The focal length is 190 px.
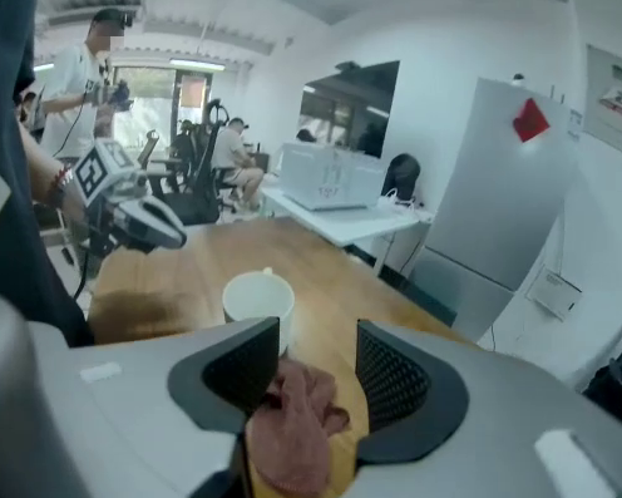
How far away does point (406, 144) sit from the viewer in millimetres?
1211

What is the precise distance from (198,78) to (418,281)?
487.5 cm

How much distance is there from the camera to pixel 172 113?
2.711 meters

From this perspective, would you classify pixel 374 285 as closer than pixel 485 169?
Yes

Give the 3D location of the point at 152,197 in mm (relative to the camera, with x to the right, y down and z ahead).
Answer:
(-263, -78, 253)

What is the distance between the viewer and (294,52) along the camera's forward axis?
1.964m

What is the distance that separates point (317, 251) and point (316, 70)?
2.566 m

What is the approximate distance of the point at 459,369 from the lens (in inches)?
1.86

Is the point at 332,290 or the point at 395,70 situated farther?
the point at 395,70

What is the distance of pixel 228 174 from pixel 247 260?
1.781 m

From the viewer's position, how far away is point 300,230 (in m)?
0.642

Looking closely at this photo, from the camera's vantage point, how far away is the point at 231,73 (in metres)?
2.823

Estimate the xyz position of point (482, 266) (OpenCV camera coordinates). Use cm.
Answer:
(78.6, 10.2, 69.4)

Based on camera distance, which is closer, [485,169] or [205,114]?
[485,169]

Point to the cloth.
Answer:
(296, 425)

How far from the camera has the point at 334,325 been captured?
332mm

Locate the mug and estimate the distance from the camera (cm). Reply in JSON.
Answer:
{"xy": [258, 297], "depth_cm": 24.9}

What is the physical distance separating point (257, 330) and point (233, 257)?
15.31 inches

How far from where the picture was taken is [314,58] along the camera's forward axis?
1.753 metres
